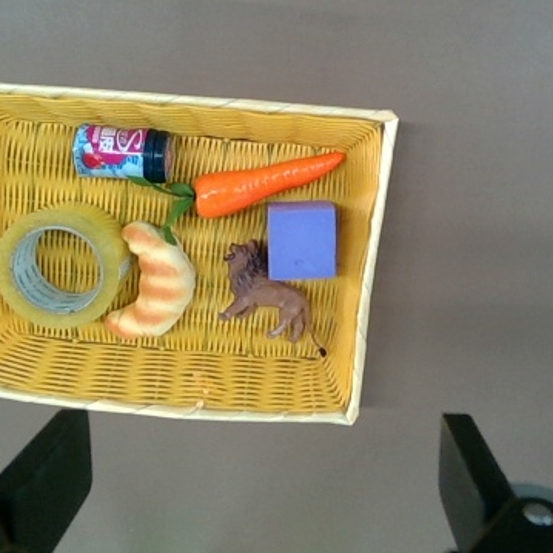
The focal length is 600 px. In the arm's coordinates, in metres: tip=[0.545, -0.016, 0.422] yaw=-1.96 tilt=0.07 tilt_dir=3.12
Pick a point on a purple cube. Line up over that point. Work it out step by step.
Purple cube: pixel (301, 227)
Going straight down, the gripper lands at: (283, 194)
Gap right in the picture ≈ 0.016 m
Gap up in the picture ≈ -0.021 m
Picture right, in the arm's axes = (cos(yaw), sin(yaw)) = (cos(-1.96), sin(-1.96)) = (-0.379, -0.925)
Picture up, in the arm's axes = (-sin(yaw), cos(yaw)) = (0.925, -0.379)
Move = gap right × picture right + gap up × picture up = 0.016 × (-0.379, -0.925) + (-0.021) × (0.925, -0.379) = (-0.025, -0.007) m
New position = tip + move = (0.545, -0.016) + (-0.025, -0.007) = (0.520, -0.023) m
Distance to move = √((-0.025)² + (-0.007)²) = 0.026 m
Already lined up (within 0.02 m)? 0.026 ≥ 0.02, so no
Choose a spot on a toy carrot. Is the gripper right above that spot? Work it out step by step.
Toy carrot: pixel (219, 193)
Going straight down, the gripper lands at: (283, 194)
Gap right in the picture ≈ -0.057 m
Gap up in the picture ≈ 0.006 m
Picture right, in the arm's axes = (cos(yaw), sin(yaw)) = (cos(-1.96), sin(-1.96)) = (-0.379, -0.925)
Picture up, in the arm's axes = (-sin(yaw), cos(yaw)) = (0.925, -0.379)
Move = gap right × picture right + gap up × picture up = -0.057 × (-0.379, -0.925) + 0.006 × (0.925, -0.379) = (0.027, 0.050) m
New position = tip + move = (0.545, -0.016) + (0.027, 0.050) = (0.572, 0.034) m
Distance to move = √(0.027² + 0.050²) = 0.057 m
Lined up (within 0.02 m)? 0.057 ≥ 0.02, so no
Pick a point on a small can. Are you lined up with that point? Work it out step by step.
Small can: pixel (107, 150)
Going straight down, the gripper lands at: (283, 194)
Gap right in the picture ≈ -0.151 m
Gap up in the picture ≈ 0.047 m
Picture right, in the arm's axes = (cos(yaw), sin(yaw)) = (cos(-1.96), sin(-1.96)) = (-0.379, -0.925)
Picture up, in the arm's axes = (-sin(yaw), cos(yaw)) = (0.925, -0.379)
Move = gap right × picture right + gap up × picture up = -0.151 × (-0.379, -0.925) + 0.047 × (0.925, -0.379) = (0.101, 0.122) m
New position = tip + move = (0.545, -0.016) + (0.101, 0.122) = (0.646, 0.106) m
Distance to move = √(0.101² + 0.122²) = 0.158 m
Lined up (within 0.02 m)? 0.158 ≥ 0.02, so no
